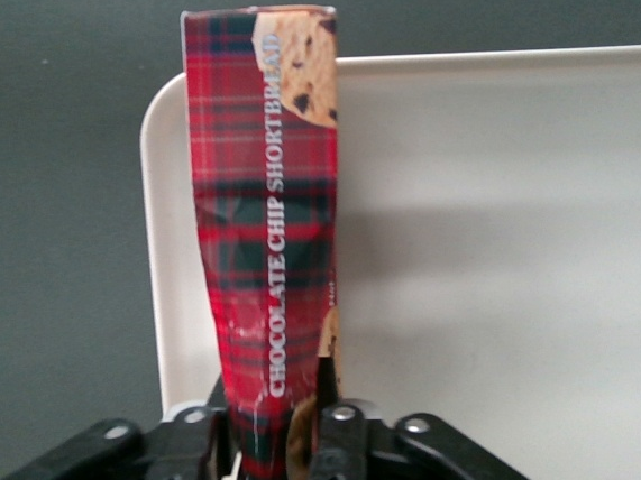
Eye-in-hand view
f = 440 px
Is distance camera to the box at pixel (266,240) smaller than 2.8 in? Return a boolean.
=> False
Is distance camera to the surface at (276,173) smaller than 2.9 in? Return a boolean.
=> False
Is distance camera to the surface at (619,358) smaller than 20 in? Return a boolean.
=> True
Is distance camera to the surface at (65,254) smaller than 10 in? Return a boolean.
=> True
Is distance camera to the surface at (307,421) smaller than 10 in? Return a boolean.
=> True
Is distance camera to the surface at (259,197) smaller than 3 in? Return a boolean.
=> False
